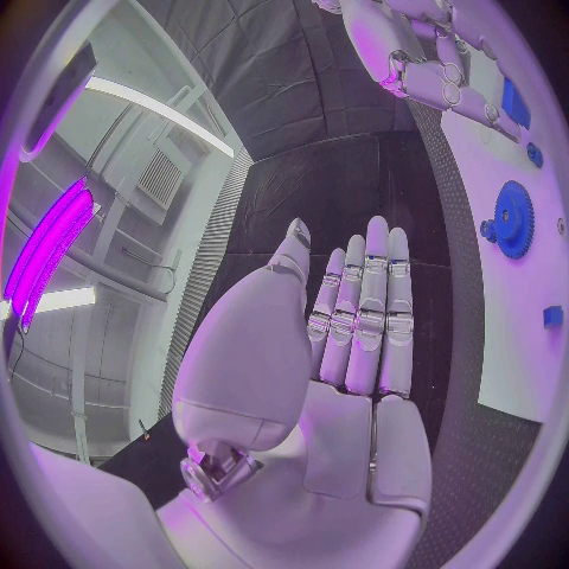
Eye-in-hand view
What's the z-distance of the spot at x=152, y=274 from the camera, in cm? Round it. I'd say 164 cm.
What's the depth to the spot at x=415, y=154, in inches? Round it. Approximately 27 in.
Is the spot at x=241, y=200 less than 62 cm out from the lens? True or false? False
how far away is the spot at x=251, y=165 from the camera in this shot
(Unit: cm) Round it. Maybe 134 cm.
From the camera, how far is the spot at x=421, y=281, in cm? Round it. Approximately 56 cm.
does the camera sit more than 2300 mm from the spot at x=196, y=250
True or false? False
